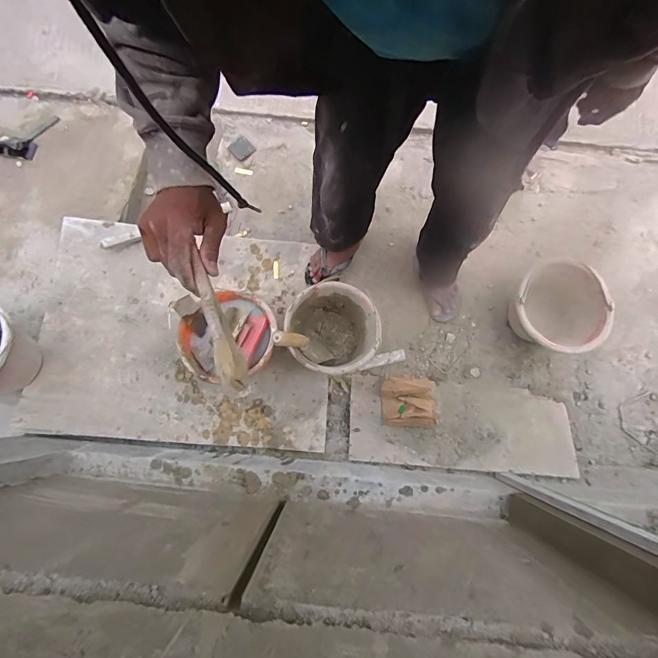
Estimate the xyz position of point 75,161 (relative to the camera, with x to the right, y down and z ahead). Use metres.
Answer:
(-0.785, -0.518, 1.225)

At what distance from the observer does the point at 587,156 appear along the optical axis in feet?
4.037

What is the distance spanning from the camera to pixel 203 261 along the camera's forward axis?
1.341ft

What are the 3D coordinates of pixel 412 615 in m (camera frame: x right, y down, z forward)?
(0.090, 0.306, 0.423)

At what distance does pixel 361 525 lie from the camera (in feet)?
2.286

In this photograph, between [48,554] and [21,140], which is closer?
[48,554]

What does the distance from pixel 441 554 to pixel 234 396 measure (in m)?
0.641

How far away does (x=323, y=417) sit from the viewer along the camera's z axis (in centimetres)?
106.4

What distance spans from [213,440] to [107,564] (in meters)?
0.547

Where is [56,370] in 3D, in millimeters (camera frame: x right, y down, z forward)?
(-708, 108, 1026)

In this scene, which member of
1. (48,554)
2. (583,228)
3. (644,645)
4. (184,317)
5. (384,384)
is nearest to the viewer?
(644,645)

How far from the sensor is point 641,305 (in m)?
1.147

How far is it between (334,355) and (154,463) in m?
0.515

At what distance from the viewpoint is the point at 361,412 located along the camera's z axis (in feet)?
3.454

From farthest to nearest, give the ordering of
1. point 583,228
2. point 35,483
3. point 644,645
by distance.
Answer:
point 583,228 > point 35,483 > point 644,645

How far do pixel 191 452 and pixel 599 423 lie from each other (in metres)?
1.094

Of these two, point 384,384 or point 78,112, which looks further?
point 78,112

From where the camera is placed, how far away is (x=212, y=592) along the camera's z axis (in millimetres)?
430

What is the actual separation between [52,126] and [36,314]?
0.630 m

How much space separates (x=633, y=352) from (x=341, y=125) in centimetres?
104.7

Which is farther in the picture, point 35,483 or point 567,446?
point 567,446

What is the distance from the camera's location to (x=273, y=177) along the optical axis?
4.119ft

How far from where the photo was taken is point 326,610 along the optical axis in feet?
1.382
